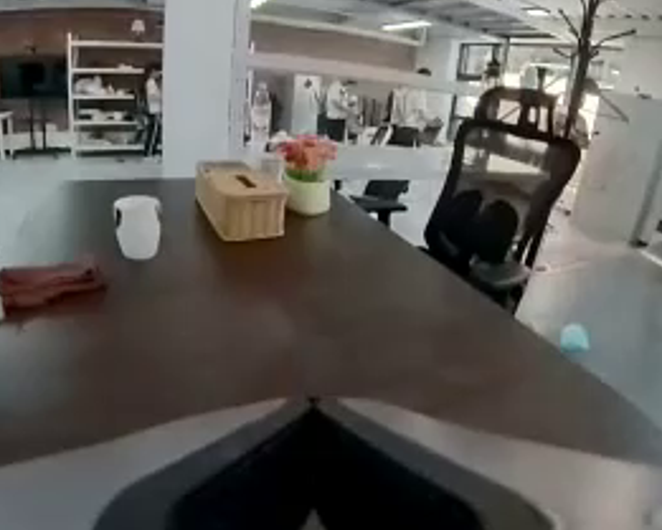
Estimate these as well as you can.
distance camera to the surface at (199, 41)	97.4 centimetres.
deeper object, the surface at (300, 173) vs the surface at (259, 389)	The surface at (300, 173).
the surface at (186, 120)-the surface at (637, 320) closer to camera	The surface at (186, 120).
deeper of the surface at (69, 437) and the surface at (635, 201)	The surface at (635, 201).
